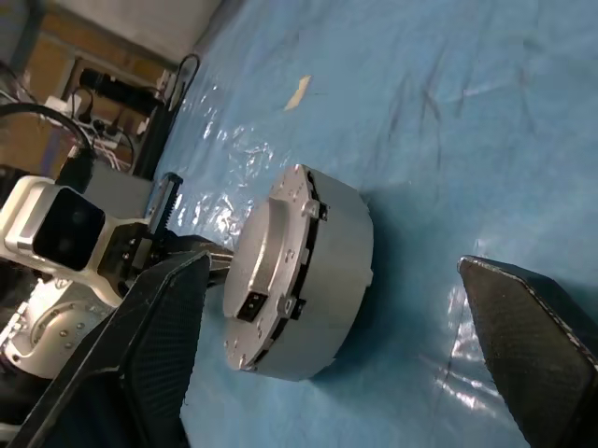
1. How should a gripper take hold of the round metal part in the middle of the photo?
Close the jaws evenly on its solid metal body, keeping clear of the small dark slot on its face.
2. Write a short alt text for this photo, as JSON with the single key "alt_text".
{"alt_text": "A round silver metal part between two dark gripper jaws, with robotic equipment on the left"}
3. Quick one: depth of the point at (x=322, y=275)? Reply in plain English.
I'd estimate 12.7cm.
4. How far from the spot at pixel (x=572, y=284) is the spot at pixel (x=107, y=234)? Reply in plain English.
I'd say 23.6cm.
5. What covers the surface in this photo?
It is covered with a shiny, wrinkled blue sheet.
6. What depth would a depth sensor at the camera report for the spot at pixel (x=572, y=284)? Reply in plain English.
It's roughly 9.5cm from the lens.
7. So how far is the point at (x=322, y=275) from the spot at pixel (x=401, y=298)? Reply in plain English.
Best guess: 3.4cm.
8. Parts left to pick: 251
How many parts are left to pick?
There are 251 parts left to pick.
